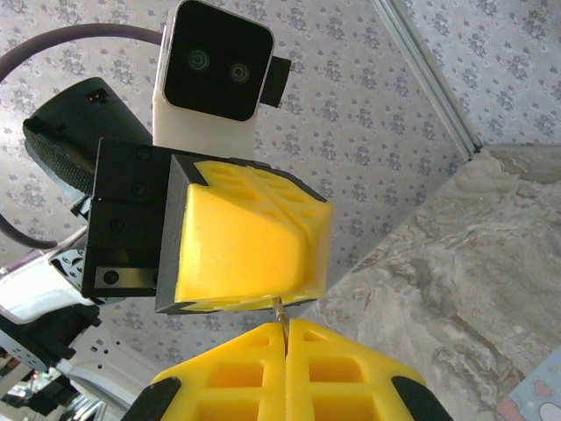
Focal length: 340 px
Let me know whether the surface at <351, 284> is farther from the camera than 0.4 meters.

Yes.

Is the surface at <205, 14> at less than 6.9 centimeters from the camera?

No.

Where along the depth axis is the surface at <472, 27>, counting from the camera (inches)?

Depth: 24.0 inches.

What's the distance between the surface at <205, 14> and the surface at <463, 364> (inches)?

The distance is about 19.5 inches.

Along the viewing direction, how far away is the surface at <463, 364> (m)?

Roughly 0.443 meters.

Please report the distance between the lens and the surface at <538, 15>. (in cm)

It's 49.5 centimeters away.

